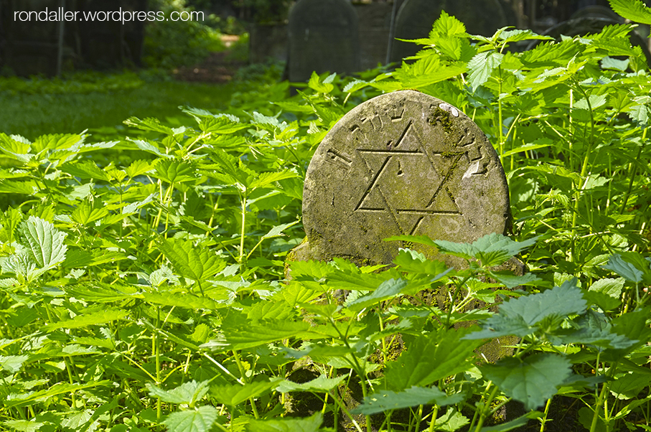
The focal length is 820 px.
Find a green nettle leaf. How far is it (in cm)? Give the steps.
Position in the image: (532, 312)
Edge pixels: (465, 338), (581, 293)
Apparent size = √((581 − 465)² + (338 − 293)²) = 124 px
Actual size ≈ 15.6 cm
Distance = focal length × actual size ÷ apparent size = 820 × 15.6 ÷ 124 = 103.2 cm
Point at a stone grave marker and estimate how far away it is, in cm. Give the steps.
Position in the image: (401, 181)
Edge pixels: (304, 207), (496, 155)
Apparent size = √((496 − 304)² + (207 − 155)²) = 199 px
Actual size ≈ 35.2 cm
Distance = focal length × actual size ÷ apparent size = 820 × 35.2 ÷ 199 = 145.0 cm
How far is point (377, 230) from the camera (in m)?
1.480
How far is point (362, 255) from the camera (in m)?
1.497
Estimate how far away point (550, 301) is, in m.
1.045
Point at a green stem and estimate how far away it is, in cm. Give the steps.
Position in the image: (158, 363)
Edge pixels: (158, 308), (158, 419)
Apparent size = 419 − 308 = 111 px
Actual size ≈ 17.5 cm
Distance = focal length × actual size ÷ apparent size = 820 × 17.5 ÷ 111 = 129.3 cm
